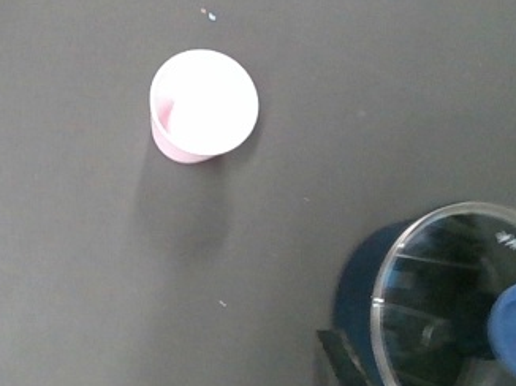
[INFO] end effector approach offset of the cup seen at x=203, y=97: 0.289 m
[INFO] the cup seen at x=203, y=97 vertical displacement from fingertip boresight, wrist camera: 0.070 m up
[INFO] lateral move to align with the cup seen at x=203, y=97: 0.025 m right
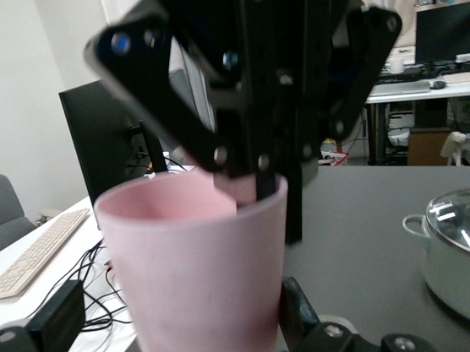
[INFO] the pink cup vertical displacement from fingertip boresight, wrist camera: 0.039 m up
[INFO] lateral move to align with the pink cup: 0.009 m right
